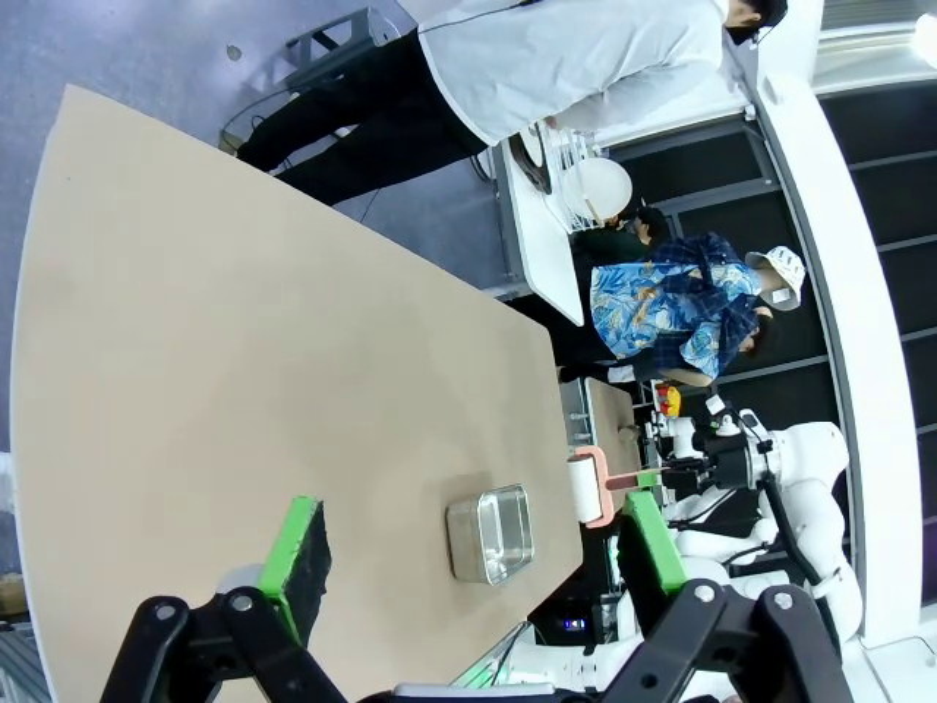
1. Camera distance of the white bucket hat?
168.7 centimeters
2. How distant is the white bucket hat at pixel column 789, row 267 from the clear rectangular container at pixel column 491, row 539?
158.4 centimeters
